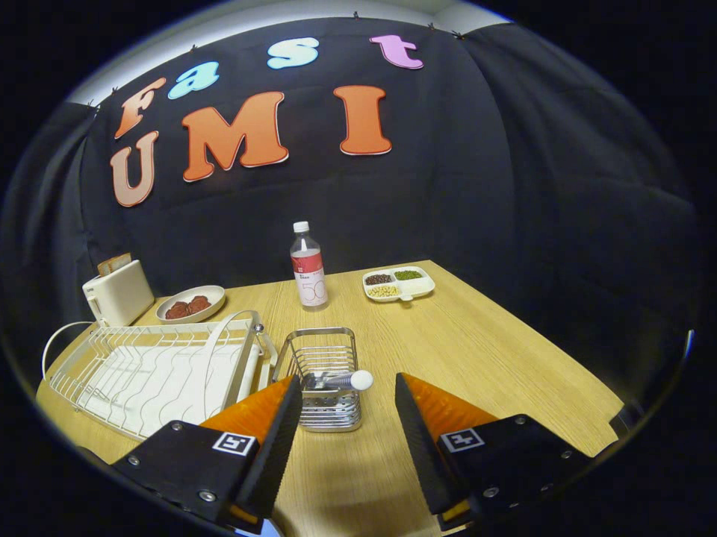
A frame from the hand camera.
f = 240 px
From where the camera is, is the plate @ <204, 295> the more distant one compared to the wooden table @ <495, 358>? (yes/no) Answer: Yes
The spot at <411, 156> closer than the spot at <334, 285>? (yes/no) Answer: No
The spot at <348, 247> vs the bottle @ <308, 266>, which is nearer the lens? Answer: The bottle @ <308, 266>
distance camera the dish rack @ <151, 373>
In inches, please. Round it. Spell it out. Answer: Ten inches
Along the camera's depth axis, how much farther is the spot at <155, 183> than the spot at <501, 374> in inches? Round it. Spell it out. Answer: Twelve inches
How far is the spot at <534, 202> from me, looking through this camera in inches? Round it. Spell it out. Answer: Twenty-five inches
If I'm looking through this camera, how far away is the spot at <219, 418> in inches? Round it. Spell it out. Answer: Three inches
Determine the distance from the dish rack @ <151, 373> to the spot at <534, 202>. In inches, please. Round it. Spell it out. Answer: Forty-three inches
